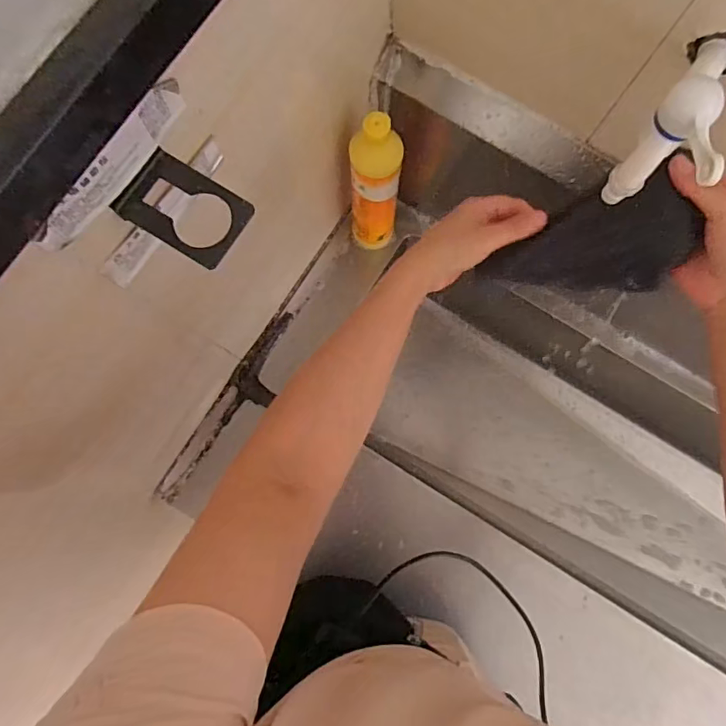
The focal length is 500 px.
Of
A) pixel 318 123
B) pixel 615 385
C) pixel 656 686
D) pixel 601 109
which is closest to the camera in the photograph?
pixel 601 109

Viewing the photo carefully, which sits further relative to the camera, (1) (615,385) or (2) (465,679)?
(1) (615,385)

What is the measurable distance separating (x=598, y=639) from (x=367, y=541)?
1.071 feet

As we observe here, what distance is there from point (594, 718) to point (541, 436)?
416 millimetres

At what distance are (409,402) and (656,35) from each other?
0.641 m

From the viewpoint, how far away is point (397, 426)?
2.911 feet

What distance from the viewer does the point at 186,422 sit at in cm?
63.8

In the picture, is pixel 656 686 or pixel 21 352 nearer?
pixel 21 352

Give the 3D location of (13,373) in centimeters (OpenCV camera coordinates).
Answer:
(-20.6, 0.6, 30.3)

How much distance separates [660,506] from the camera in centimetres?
87.3

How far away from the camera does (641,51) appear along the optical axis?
1.204 ft

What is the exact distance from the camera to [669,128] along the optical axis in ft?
0.986

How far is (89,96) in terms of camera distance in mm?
231

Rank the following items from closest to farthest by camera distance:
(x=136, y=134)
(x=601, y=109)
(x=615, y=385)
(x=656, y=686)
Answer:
(x=136, y=134) → (x=601, y=109) → (x=656, y=686) → (x=615, y=385)

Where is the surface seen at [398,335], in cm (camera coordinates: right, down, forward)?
(3.1, -2.4, 42.2)

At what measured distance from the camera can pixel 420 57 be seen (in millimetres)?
502

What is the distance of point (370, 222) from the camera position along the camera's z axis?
2.096 ft

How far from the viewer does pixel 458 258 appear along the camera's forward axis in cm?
43.0

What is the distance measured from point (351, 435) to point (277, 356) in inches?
14.07

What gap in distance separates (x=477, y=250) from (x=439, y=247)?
0.119 feet

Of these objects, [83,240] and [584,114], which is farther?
[584,114]

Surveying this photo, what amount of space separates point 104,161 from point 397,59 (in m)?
0.361

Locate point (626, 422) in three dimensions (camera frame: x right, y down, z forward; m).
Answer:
(0.475, 0.107, 0.880)
